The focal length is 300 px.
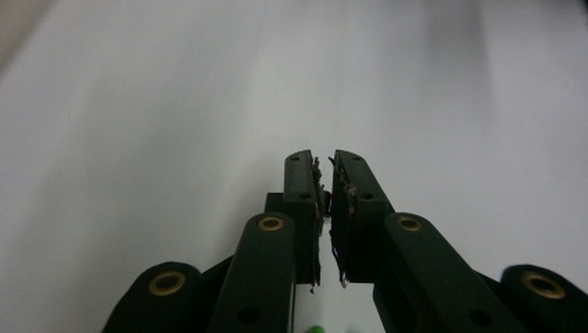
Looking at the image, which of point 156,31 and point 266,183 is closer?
point 266,183

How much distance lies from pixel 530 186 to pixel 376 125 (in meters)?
0.084

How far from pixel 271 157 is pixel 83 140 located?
7.8 cm

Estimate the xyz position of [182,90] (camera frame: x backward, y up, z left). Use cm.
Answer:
(-14.0, 3.6, 5.2)

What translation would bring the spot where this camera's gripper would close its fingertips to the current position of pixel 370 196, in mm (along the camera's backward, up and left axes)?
(39, 0, -10)

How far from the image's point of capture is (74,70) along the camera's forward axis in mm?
136

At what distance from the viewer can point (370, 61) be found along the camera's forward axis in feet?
0.545

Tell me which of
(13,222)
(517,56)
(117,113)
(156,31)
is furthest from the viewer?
(517,56)

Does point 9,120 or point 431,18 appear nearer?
point 9,120

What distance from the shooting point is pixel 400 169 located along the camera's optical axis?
0.141m

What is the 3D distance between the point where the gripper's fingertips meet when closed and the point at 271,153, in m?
0.032

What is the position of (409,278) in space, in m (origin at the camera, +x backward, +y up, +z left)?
(-0.054, -0.020, -0.021)

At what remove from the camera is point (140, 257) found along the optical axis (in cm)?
10.9

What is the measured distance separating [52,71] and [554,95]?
26.9 centimetres

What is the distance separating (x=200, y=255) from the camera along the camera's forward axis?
113 millimetres

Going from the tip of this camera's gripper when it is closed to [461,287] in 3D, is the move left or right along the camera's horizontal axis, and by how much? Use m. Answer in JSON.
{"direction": "right", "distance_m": 0.018}

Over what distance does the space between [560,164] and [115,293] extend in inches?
8.52

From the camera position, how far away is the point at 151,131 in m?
0.130

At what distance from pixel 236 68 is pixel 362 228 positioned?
0.362 feet

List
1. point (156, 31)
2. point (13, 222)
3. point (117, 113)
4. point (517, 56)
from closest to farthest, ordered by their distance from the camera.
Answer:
point (13, 222)
point (117, 113)
point (156, 31)
point (517, 56)

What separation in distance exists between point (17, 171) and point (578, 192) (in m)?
0.256

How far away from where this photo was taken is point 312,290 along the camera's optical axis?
4.39 inches

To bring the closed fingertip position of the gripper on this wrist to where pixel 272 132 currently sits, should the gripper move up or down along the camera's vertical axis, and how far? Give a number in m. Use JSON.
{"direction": "up", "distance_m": 0.023}

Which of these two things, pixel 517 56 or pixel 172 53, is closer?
pixel 172 53

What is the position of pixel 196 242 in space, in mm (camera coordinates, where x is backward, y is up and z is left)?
(-114, -29, 37)

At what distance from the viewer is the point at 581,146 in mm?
167

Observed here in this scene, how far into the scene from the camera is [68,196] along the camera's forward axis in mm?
114
